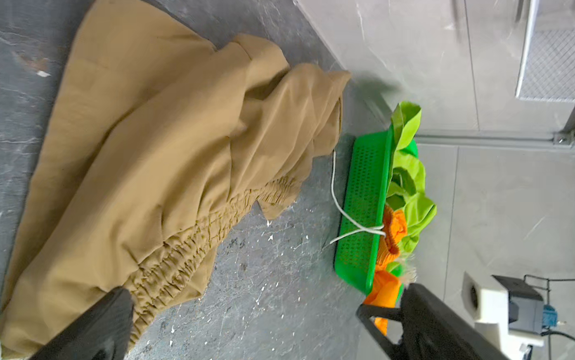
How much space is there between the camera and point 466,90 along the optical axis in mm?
618

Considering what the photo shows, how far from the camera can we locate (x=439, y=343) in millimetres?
83

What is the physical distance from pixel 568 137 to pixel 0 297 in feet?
3.299

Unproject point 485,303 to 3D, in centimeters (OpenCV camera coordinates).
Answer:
(15.8, 9.1, 24.7)

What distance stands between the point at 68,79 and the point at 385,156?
0.534m

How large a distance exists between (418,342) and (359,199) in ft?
1.753

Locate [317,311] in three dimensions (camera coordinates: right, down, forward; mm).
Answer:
(58, 247, 606)

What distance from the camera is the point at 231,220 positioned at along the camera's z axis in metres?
0.318

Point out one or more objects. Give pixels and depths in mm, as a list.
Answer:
- white drawstring [352, 218]: 620 mm
- green perforated basket [365, 190]: 608 mm
- lime green shorts [408, 177]: 622 mm
- orange shorts [387, 289]: 554 mm

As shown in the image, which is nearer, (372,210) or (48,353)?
(48,353)

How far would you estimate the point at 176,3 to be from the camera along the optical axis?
0.273 metres

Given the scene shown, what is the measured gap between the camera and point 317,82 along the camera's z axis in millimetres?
382

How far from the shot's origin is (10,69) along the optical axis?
0.592 feet

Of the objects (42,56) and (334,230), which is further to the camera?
(334,230)

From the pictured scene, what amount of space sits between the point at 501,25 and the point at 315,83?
12.32 inches

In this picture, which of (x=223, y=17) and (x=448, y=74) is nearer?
(x=223, y=17)

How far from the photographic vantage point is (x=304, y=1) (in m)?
0.444

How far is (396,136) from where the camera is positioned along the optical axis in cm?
57.8
